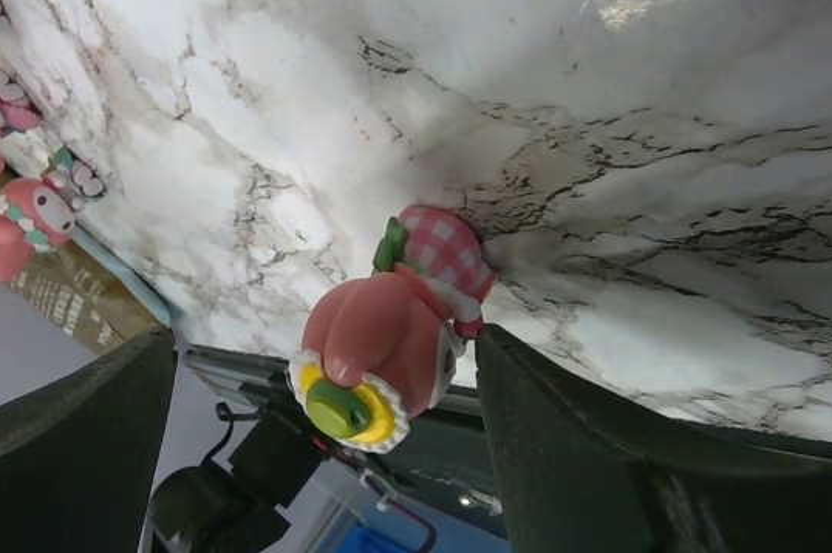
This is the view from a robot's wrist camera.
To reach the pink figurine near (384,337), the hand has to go right.
